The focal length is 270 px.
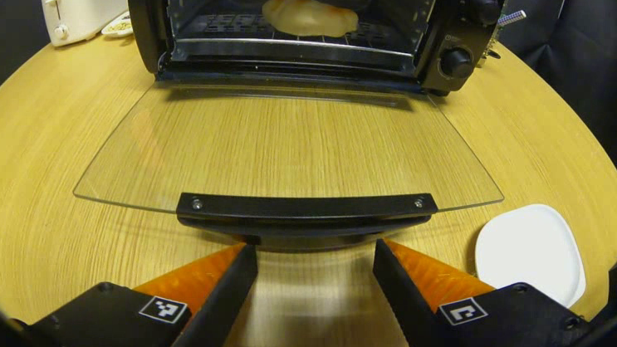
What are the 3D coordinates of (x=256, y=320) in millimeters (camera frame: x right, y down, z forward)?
(-29, 93, 123)

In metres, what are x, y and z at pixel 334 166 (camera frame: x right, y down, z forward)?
(0.018, -0.005, 0.187)

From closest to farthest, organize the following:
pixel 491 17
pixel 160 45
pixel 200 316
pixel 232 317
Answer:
pixel 200 316, pixel 232 317, pixel 491 17, pixel 160 45

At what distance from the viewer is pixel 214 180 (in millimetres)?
170

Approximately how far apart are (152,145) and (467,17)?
0.285 metres

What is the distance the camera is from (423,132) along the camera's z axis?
0.219 meters

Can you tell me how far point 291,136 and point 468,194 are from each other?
0.490 ft

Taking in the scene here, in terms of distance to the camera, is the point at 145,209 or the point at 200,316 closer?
the point at 200,316

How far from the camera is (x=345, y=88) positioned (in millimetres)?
223

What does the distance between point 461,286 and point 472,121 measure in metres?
0.217

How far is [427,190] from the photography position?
7.09 inches

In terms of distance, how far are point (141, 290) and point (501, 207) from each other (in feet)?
0.798

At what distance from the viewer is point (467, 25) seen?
0.528ft

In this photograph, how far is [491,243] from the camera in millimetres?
146

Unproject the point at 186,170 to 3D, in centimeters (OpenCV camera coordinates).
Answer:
(-8.5, 0.0, 17.2)

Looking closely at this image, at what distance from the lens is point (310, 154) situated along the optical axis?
0.628 ft

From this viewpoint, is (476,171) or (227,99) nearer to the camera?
(476,171)

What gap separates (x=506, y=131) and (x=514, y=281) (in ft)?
0.635

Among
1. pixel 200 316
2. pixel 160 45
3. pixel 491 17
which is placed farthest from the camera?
pixel 160 45

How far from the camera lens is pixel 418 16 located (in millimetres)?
190

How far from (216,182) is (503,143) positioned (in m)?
0.273

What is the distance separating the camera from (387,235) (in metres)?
0.160
